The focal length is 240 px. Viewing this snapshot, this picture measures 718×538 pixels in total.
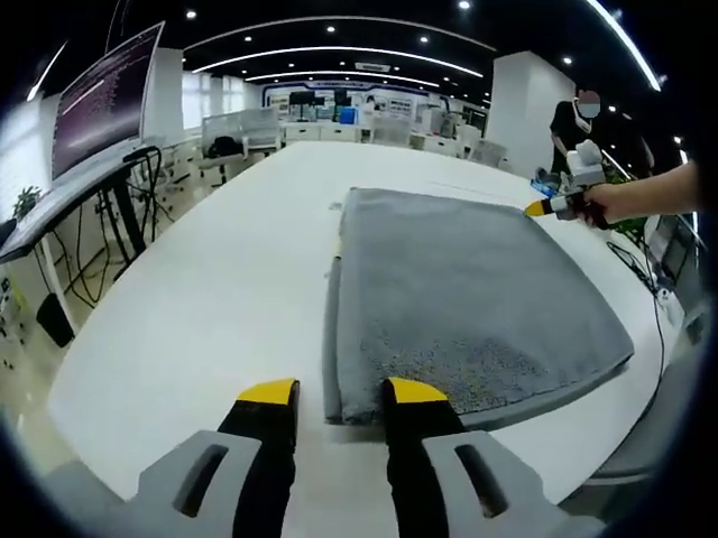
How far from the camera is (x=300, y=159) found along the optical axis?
57.9 centimetres

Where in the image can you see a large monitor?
[101,95]

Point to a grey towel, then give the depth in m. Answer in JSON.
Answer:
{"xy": [471, 291], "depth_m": 0.190}

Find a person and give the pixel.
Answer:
[585, 118]

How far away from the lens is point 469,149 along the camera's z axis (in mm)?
2369

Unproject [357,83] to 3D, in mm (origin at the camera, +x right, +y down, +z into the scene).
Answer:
(84, -4715, 4576)

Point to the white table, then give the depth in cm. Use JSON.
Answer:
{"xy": [213, 280], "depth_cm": 18.5}

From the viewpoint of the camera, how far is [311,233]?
0.850 ft

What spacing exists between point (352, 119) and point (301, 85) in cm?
329.6

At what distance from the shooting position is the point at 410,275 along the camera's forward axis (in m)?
0.20

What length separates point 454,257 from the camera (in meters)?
0.23

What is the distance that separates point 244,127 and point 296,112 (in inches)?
130.35

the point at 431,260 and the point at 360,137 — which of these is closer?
the point at 431,260

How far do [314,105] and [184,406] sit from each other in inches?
239.17

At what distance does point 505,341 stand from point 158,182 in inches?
119.59

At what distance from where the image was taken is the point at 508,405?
0.11 m

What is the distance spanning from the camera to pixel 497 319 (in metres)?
0.17

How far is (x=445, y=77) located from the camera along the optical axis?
4.04 metres

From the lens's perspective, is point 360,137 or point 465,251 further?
point 360,137

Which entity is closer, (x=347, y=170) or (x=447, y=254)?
(x=447, y=254)

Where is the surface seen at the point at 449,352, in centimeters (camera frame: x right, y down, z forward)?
(6.3, 5.3, 14.1)
